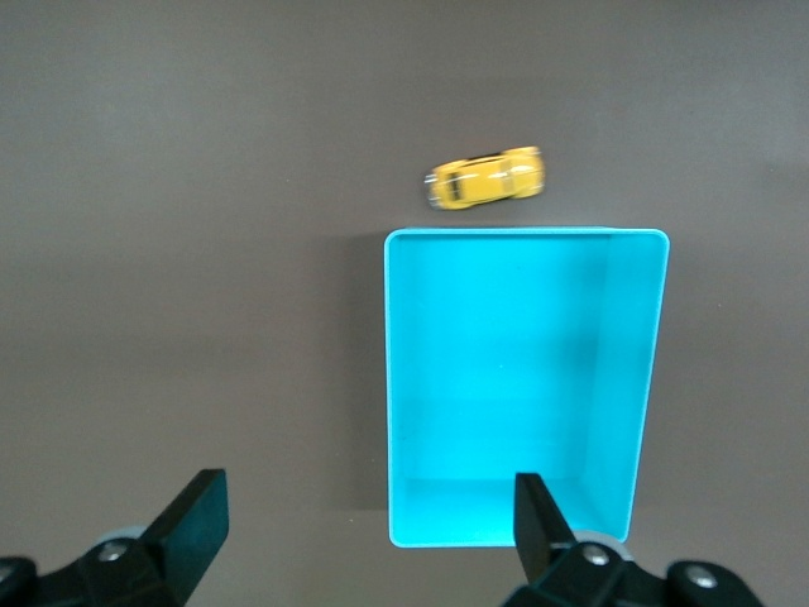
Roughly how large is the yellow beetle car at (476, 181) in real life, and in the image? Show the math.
Physical size: about 12.0 cm
Opposite edges: (426, 191), (544, 168)
Size in the image = sqrt((544 - 426)^2 + (191 - 168)^2) = 120 px
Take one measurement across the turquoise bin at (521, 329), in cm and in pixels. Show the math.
Physical size: about 26.4 cm
Opposite edges: (388, 387), (649, 387)
Size in the image = 649 - 388 = 261 px
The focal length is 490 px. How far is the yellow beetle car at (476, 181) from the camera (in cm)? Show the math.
Distance from the camera = focal length * physical size / size in the image = 490 * 12.0 / 120 = 49.0 cm
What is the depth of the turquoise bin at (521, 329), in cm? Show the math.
Distance from the camera = focal length * physical size / size in the image = 490 * 26.4 / 261 = 49.6 cm
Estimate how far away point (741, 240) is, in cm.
50.7
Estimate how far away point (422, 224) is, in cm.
50.5
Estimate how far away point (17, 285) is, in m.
0.523
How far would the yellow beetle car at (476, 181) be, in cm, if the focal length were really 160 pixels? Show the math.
Distance from the camera = focal length * physical size / size in the image = 160 * 12.0 / 120 = 16.0 cm
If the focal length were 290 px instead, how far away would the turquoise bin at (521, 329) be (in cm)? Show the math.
Distance from the camera = focal length * physical size / size in the image = 290 * 26.4 / 261 = 29.3 cm
